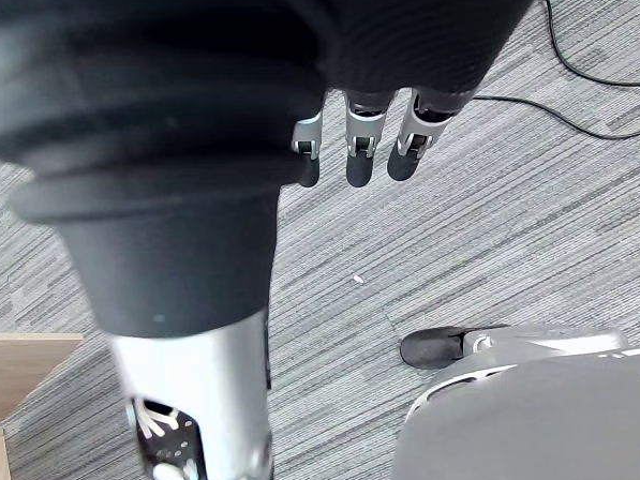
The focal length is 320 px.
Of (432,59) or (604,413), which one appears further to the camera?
(604,413)

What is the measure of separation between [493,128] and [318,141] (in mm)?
594

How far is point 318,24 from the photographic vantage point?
0.188 ft

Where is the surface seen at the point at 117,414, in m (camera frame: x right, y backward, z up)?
(-0.484, -0.733, -0.417)

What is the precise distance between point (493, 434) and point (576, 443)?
34 mm

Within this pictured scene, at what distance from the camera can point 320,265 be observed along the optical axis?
26.06 inches

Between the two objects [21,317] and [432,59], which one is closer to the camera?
[432,59]

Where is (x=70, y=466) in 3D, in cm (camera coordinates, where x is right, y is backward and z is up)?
(-62.1, -74.3, -56.4)

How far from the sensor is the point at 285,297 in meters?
0.669

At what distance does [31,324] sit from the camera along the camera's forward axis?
89.8cm

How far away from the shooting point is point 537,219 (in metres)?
0.568

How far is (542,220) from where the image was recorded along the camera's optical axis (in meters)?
0.566

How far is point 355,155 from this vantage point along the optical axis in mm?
192

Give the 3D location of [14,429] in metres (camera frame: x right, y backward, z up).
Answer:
(-0.855, -0.831, -0.529)

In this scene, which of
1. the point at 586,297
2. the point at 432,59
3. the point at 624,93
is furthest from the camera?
the point at 624,93

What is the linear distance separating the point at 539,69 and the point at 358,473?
0.819 metres

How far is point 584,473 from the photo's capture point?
0.376 ft

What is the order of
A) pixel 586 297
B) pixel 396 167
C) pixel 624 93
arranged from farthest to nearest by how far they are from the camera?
pixel 624 93 → pixel 586 297 → pixel 396 167

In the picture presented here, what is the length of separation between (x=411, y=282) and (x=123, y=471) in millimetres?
770

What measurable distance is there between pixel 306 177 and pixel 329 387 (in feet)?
1.696

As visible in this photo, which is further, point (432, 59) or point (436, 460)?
point (436, 460)

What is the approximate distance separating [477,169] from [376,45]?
62.4 cm

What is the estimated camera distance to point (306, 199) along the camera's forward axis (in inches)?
27.83
